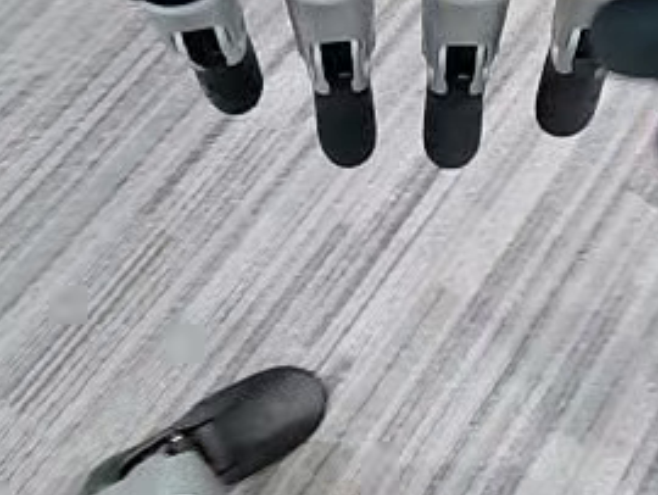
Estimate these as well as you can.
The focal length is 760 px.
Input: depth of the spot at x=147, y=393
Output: 57.4 centimetres
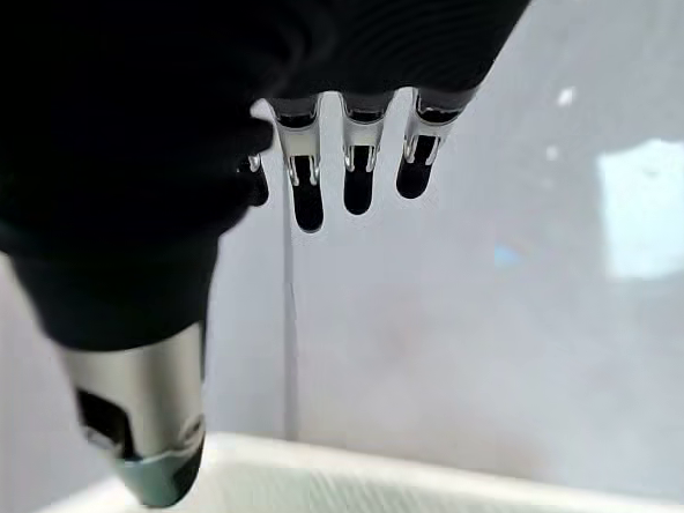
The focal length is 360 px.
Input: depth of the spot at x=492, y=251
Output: 45.2 centimetres
